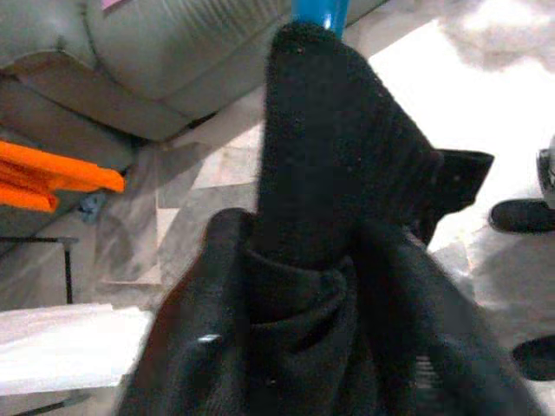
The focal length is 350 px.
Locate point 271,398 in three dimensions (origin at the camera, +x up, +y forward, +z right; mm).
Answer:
(-44, 81, -2)

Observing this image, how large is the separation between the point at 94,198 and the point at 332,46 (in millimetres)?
1268

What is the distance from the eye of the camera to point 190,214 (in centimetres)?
101.5

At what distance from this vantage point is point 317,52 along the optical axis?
72 mm

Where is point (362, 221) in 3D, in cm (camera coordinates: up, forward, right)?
(-0.3, 9.4, 2.2)

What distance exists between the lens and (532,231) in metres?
0.657

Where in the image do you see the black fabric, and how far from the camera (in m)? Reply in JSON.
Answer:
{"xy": [286, 347], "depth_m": 0.079}

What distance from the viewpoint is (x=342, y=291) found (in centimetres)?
8.5

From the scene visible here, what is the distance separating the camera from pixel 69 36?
0.741m

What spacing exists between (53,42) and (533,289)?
1073 mm

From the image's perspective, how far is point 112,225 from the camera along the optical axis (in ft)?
3.720

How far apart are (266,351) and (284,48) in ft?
0.215

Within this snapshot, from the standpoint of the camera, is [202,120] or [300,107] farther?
[202,120]

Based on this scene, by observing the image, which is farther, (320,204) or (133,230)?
(133,230)

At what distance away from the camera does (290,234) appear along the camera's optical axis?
7.9cm

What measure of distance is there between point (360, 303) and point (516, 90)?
879 mm

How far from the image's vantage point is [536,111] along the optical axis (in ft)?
2.397

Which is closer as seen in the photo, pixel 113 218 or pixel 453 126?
pixel 453 126
